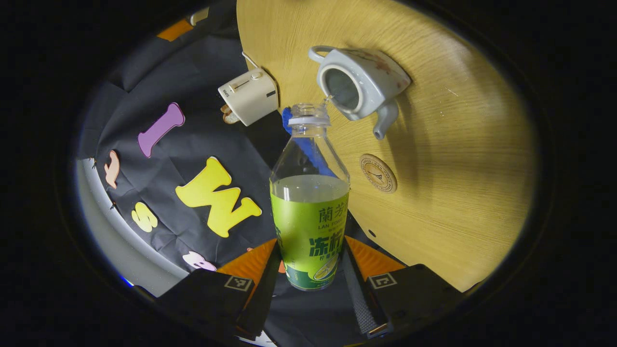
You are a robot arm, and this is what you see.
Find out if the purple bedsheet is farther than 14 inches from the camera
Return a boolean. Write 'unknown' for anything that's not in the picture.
unknown
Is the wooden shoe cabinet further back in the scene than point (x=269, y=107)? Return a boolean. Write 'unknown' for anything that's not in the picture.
unknown
Distance from camera: which is greater, point (x=388, y=156) or point (x=196, y=193)?
point (x=196, y=193)
coaster visible? Return a boolean.
true
Would you say point (x=180, y=185) lies more than 30 inches from where the camera is? Return a boolean.
false
